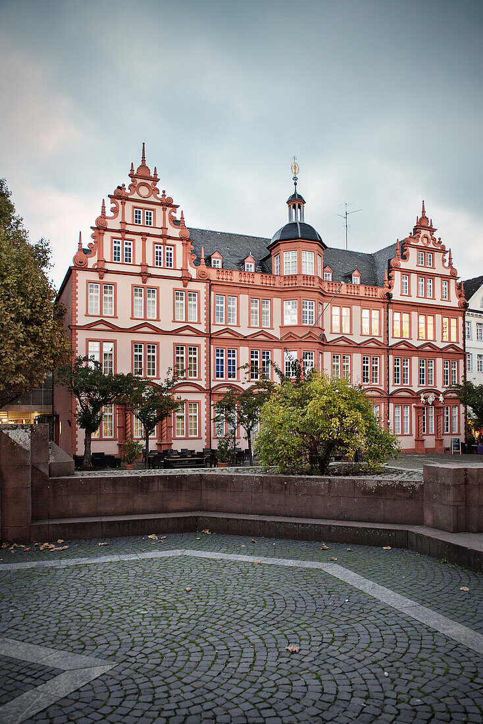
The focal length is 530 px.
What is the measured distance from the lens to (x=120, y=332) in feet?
108

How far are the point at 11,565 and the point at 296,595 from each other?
488cm

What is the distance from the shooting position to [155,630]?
6.23m

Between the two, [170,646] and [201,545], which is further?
[201,545]

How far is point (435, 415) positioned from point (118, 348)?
26.4 meters

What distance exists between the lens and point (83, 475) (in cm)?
1196

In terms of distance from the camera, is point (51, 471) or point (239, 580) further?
point (51, 471)

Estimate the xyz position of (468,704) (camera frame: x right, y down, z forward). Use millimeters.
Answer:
(1980, 2982, 4605)

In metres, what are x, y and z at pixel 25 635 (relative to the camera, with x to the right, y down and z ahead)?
(-2.49, 3.16, 6.12)

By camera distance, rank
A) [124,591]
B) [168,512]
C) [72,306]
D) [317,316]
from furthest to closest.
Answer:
[317,316] → [72,306] → [168,512] → [124,591]

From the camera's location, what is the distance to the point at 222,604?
7066 millimetres

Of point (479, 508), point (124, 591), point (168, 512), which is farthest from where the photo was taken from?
point (168, 512)

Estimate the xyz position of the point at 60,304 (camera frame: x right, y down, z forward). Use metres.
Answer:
(-8.88, -2.82, 25.92)

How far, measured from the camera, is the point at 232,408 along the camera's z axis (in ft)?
85.3

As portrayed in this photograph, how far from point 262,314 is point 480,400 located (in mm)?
17213

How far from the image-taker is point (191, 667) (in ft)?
17.4

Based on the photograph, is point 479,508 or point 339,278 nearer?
point 479,508

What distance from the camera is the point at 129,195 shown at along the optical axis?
113ft

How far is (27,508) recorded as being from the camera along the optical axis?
1029cm

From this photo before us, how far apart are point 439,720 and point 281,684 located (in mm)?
1399

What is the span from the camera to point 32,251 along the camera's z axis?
91.8 feet

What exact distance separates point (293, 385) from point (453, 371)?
114 ft

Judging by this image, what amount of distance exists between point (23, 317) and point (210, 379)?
1521 centimetres
